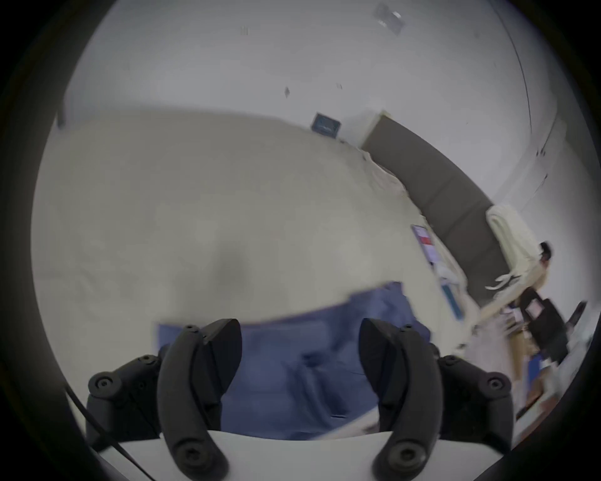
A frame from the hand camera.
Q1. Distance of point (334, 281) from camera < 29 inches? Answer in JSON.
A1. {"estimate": true}

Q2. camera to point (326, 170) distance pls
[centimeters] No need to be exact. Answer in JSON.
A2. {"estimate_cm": 59}

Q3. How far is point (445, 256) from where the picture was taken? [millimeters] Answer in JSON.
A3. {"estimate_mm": 532}

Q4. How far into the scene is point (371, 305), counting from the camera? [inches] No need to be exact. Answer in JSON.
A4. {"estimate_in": 12}

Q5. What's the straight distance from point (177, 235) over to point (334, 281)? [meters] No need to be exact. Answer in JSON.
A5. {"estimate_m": 0.28}

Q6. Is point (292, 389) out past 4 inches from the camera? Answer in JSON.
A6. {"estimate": true}

